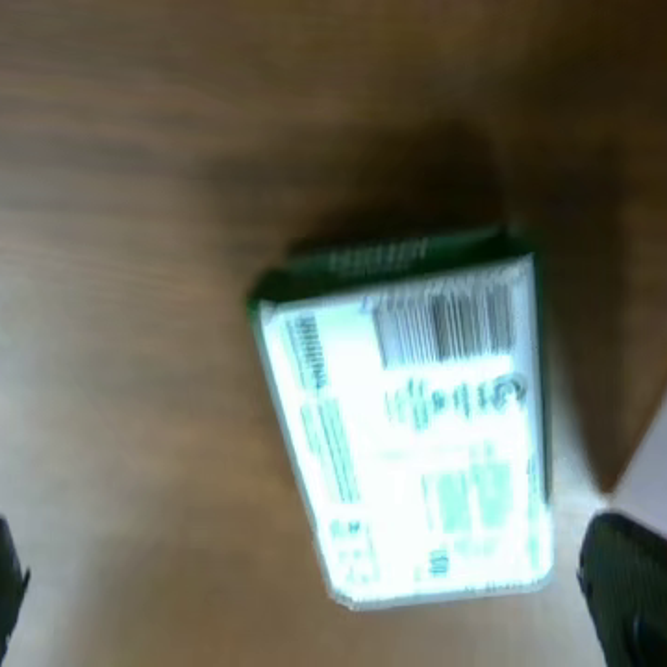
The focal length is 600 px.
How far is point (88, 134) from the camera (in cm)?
15.2
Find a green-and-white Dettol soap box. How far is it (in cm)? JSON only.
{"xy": [399, 323], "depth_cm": 12.7}
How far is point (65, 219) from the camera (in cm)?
16.3
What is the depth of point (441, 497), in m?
0.147
